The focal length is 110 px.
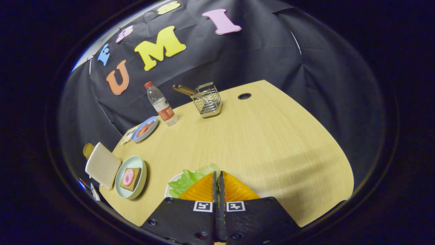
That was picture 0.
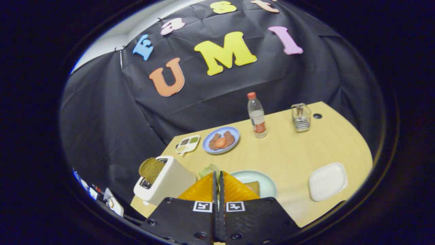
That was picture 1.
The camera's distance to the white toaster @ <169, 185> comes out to 257 millimetres.
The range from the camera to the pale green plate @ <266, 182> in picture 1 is 275 millimetres.
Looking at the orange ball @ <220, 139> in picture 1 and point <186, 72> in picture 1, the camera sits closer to the orange ball @ <220, 139> in picture 1.
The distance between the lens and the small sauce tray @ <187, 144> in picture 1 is 681 millimetres.
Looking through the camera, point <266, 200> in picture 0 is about 63 millimetres away.
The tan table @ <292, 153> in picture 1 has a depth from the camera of 346 millimetres.
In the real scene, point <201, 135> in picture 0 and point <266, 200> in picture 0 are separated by 277 millimetres, point to point.
